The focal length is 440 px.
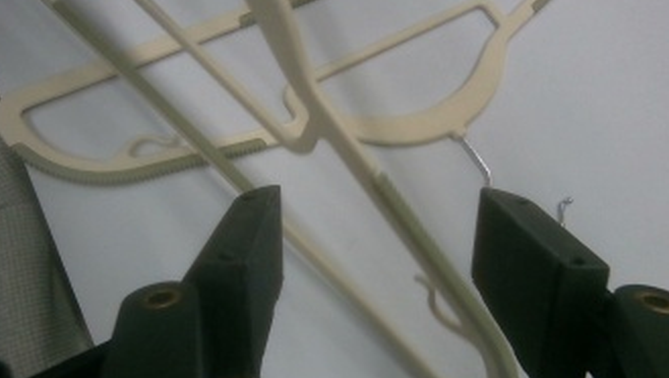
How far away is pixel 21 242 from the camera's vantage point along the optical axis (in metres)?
0.243

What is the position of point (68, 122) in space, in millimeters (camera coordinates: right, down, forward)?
(-135, -34, 224)

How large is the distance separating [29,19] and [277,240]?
23.2 cm

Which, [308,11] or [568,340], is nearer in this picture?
[568,340]

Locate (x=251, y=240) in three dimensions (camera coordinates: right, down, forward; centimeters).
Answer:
(-1.5, 0.9, 7.9)

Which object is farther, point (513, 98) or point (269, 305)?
point (513, 98)

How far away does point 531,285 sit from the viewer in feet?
0.255

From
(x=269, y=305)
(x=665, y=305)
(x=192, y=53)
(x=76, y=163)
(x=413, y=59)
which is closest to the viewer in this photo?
(x=665, y=305)

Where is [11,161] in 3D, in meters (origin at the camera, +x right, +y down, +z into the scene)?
(-0.186, -0.016, 0.255)

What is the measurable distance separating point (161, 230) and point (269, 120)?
0.079 meters

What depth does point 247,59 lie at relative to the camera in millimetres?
251

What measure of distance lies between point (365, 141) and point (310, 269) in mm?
77

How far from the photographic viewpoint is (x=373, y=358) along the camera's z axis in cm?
21.1

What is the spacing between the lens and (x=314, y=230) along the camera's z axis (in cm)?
22.6

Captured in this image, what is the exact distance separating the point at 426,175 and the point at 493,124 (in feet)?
0.183

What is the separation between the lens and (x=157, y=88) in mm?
238

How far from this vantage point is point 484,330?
22.3cm

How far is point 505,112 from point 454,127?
3.7 centimetres

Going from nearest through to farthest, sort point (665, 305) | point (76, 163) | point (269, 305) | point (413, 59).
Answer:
point (665, 305), point (269, 305), point (76, 163), point (413, 59)

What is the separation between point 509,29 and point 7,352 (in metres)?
0.344

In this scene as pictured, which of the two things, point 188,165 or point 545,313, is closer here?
point 545,313

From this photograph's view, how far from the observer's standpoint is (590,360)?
0.236ft

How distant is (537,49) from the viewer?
0.284m
